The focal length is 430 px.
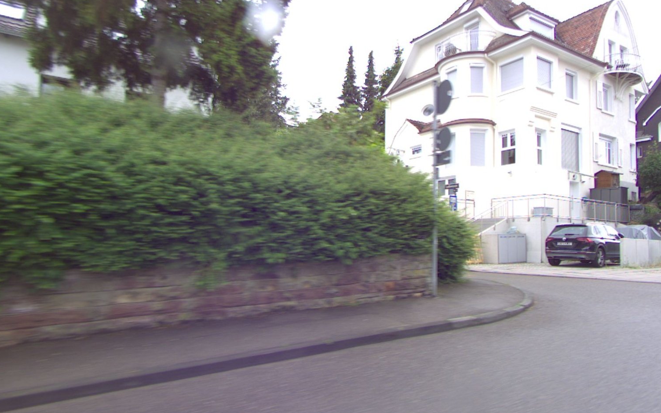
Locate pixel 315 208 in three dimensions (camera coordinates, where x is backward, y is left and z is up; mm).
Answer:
(-6492, 230, -27)

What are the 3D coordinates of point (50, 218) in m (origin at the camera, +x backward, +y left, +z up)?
(-4.71, 3.17, -0.13)

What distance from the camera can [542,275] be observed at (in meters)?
12.4

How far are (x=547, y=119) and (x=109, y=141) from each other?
24.0 m

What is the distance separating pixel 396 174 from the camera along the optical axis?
7616 millimetres

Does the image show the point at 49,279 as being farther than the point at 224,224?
No

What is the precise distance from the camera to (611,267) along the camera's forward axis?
603 inches

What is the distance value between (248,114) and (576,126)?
23940 millimetres

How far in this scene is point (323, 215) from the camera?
6419 mm

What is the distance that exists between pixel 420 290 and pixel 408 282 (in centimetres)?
31

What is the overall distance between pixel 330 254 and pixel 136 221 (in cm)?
294

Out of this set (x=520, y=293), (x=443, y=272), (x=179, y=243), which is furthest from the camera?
(x=443, y=272)

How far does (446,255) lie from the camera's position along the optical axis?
9583 millimetres

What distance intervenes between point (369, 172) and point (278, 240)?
6.03ft

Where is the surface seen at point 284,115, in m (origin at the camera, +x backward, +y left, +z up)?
(-8.99, 0.96, 1.82)

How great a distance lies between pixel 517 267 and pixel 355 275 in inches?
411

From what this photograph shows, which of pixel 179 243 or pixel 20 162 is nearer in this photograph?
pixel 20 162

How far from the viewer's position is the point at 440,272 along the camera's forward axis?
32.9ft

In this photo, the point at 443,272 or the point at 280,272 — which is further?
the point at 443,272

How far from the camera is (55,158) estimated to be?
15.0 feet

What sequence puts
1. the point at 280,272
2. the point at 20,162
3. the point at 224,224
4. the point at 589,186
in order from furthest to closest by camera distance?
the point at 589,186
the point at 280,272
the point at 224,224
the point at 20,162

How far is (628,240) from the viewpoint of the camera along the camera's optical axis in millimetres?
17531

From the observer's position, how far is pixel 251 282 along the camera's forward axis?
608 centimetres
